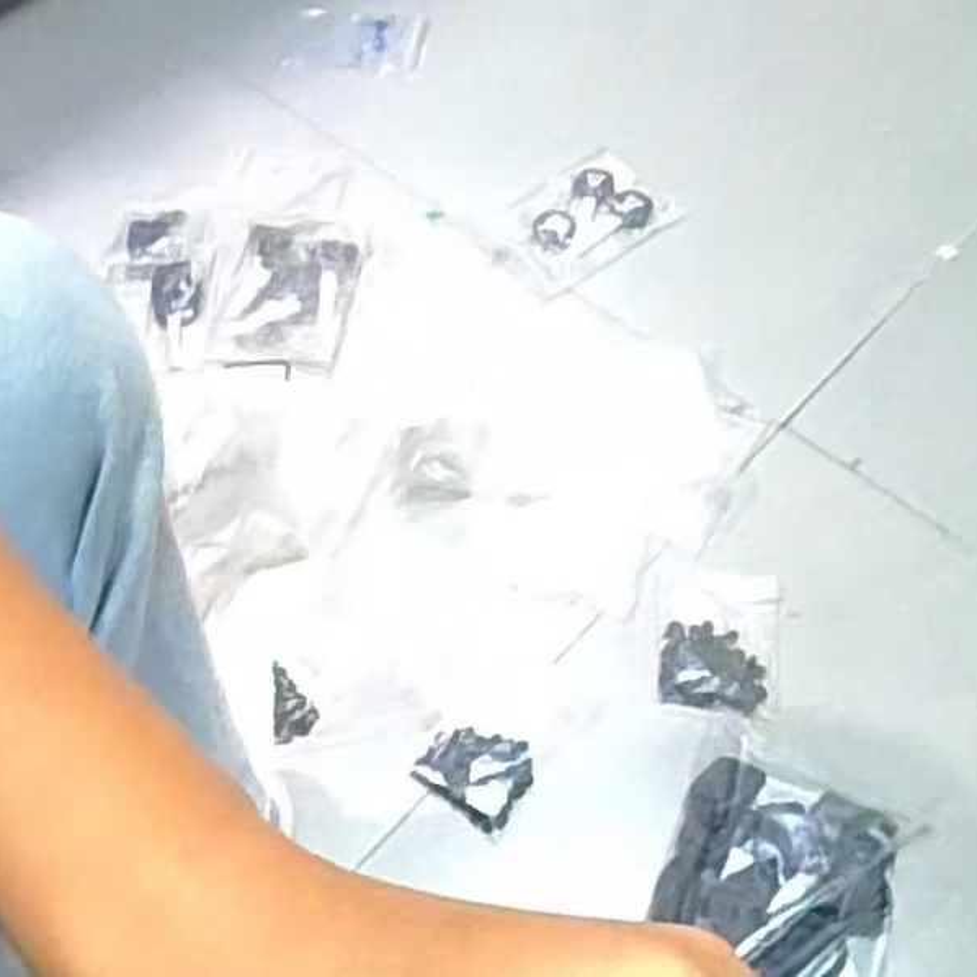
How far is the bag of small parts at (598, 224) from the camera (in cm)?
87.0
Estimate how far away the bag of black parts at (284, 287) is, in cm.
84.1
